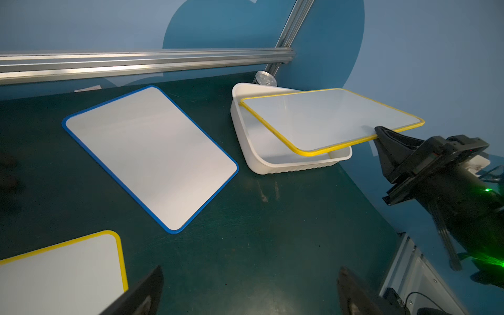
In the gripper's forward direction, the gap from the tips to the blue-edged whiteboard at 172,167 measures 26 cm.
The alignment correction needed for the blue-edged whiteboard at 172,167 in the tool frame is 16 cm left and 8 cm down.
